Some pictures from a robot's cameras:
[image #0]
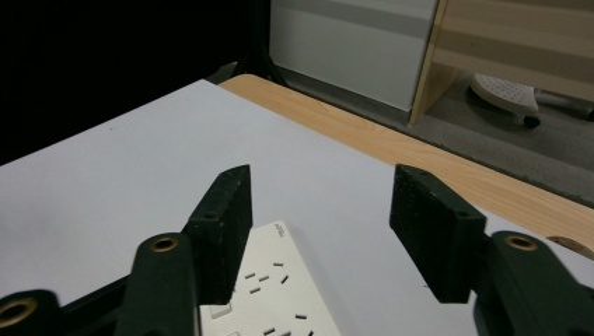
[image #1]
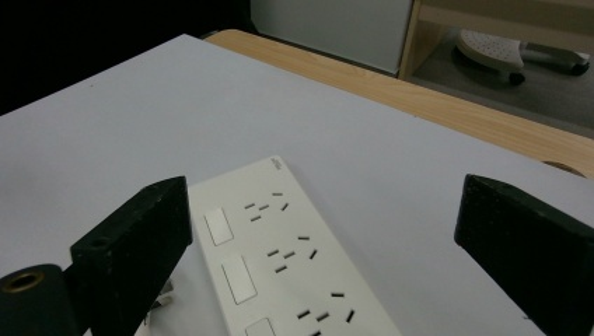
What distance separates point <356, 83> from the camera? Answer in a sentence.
The scene depth at point <356, 83> is 42.6 cm.
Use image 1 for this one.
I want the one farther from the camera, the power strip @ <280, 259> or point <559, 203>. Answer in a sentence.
Of the power strip @ <280, 259> and point <559, 203>, the one farther from the camera is point <559, 203>.
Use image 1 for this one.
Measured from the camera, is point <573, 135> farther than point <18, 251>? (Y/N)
Y.
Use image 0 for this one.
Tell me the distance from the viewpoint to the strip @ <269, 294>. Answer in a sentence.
The depth of the strip @ <269, 294> is 22.1 cm.
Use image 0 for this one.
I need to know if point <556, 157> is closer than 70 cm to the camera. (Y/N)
N.
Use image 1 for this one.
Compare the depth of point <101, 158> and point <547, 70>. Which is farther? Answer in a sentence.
Of the two, point <101, 158> and point <547, 70>, the farther is point <547, 70>.
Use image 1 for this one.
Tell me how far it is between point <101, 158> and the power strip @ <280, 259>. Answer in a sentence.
The estimated distance from the power strip @ <280, 259> to point <101, 158> is 23.0 cm.
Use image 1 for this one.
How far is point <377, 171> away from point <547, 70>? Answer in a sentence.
The estimated distance from point <547, 70> to point <377, 171> is 178.9 cm.
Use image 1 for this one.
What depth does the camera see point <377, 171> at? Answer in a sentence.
The scene depth at point <377, 171> is 28.4 cm.
